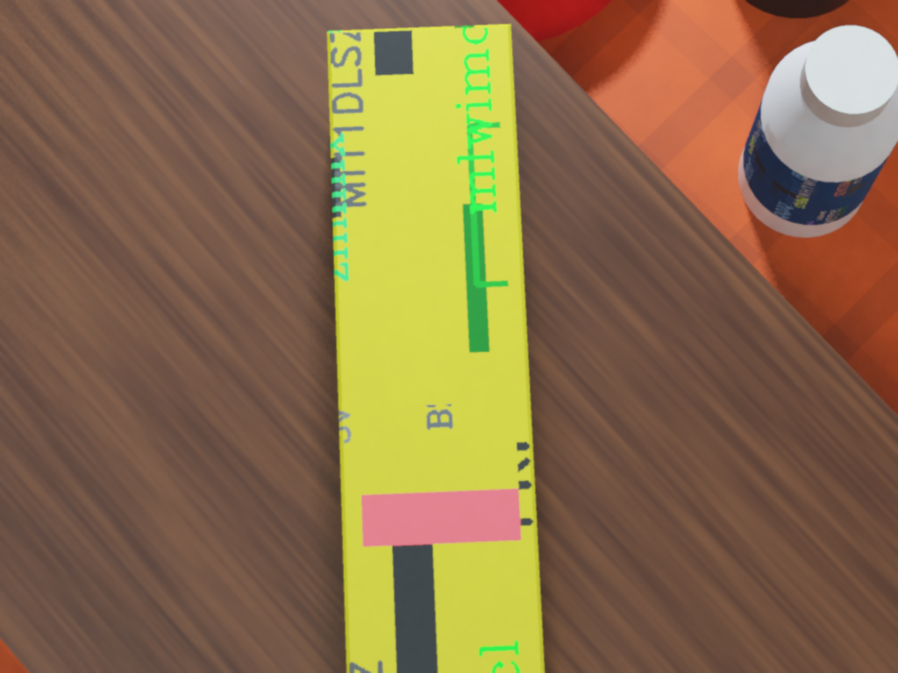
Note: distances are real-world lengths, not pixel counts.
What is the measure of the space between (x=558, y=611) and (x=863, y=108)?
25.3 centimetres

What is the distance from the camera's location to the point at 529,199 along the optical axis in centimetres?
58.0

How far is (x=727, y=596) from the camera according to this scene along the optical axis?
0.555 meters

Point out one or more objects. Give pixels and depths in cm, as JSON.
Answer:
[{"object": "bottle", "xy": [822, 132], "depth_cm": 75.5}]

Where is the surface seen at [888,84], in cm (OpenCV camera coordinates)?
(14.0, -8.0, 73.9)

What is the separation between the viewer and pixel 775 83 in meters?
0.769

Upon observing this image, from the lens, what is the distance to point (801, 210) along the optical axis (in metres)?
0.809

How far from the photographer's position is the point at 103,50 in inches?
23.22

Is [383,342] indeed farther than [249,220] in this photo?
No

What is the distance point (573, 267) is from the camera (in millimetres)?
575

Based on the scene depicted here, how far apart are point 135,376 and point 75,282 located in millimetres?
29

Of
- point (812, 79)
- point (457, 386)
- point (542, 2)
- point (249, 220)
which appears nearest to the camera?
point (457, 386)

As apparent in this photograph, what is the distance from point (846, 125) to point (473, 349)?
0.853 ft

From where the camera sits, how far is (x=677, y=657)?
1.808 feet

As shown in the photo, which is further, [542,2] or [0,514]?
[542,2]

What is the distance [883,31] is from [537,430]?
35.2 centimetres

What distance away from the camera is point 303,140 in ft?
1.915

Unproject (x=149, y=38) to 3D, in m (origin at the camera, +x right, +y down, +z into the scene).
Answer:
(-0.076, -0.076, 0.590)
